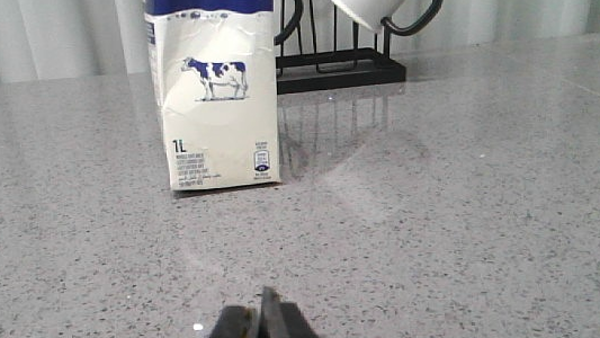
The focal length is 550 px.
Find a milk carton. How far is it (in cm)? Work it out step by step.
Location: (208, 16)
Edge pixels: (153, 80), (274, 74)
Size in pixels = sqrt((274 - 153)**2 + (80 - 74)**2) = 121 px
Real size ~ 7.3 cm
Depth = focal length * real size / size in pixels = 550 * 7.3 / 121 = 33.2 cm
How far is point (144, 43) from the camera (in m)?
0.727
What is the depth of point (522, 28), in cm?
75.5
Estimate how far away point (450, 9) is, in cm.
73.9
